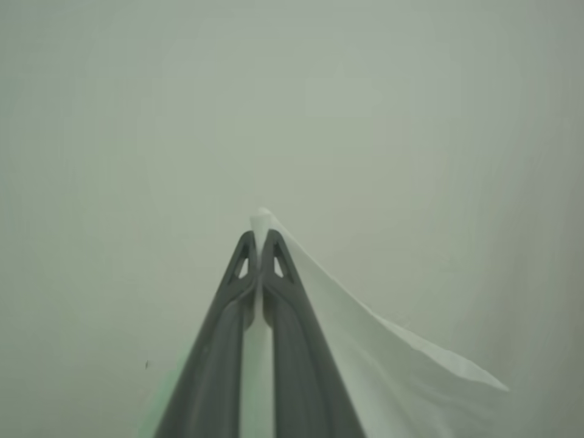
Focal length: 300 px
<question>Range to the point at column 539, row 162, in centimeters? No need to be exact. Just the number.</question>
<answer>53</answer>
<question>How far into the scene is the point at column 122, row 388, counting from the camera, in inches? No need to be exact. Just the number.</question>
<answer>13</answer>
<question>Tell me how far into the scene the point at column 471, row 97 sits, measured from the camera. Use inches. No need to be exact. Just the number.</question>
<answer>20</answer>
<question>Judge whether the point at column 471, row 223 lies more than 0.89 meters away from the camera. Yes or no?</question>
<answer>no</answer>
